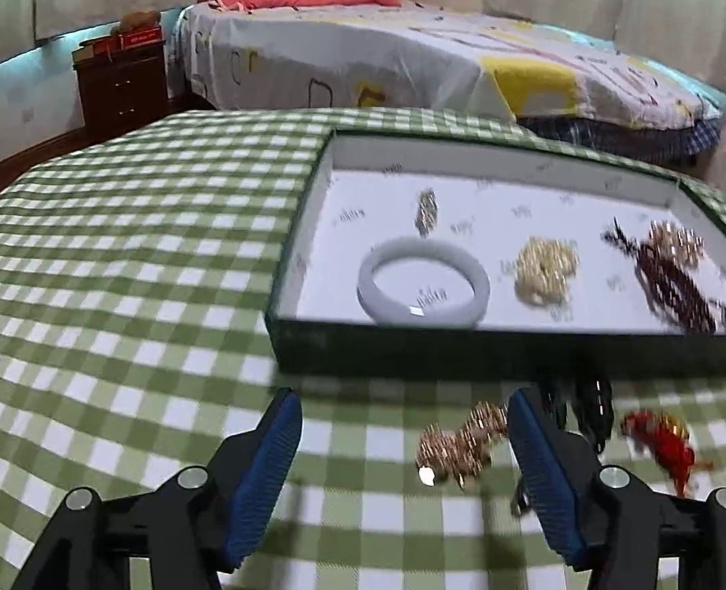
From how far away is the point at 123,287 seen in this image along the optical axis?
21.5 cm

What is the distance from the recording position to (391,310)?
0.649 feet

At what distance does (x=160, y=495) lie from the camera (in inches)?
2.70

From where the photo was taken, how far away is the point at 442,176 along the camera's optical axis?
32.2 cm

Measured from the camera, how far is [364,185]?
0.995ft

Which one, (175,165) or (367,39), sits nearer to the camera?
(175,165)

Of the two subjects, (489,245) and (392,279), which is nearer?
(392,279)

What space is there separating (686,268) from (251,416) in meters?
0.314

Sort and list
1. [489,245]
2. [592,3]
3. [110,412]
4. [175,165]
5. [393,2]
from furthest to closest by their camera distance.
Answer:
[393,2] → [592,3] → [175,165] → [489,245] → [110,412]

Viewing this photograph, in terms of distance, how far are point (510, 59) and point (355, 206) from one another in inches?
16.48

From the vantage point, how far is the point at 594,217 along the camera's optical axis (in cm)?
29.1

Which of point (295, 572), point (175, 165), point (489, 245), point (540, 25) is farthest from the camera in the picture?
point (540, 25)

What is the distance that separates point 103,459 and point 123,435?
15mm

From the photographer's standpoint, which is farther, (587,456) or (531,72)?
(531,72)

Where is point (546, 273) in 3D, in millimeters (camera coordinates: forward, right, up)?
(211, 100, 12)

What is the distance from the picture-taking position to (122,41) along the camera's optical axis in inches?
56.05

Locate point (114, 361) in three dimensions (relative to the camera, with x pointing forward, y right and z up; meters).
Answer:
(0.176, -0.123, -0.032)

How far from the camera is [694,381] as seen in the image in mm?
170

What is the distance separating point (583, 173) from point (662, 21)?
1588 mm

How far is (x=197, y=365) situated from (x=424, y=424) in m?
0.105

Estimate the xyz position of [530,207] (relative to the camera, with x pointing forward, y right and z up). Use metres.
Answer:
(0.294, 0.127, 0.068)

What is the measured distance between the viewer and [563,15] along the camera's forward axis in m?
1.414

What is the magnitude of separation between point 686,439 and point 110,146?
553 millimetres
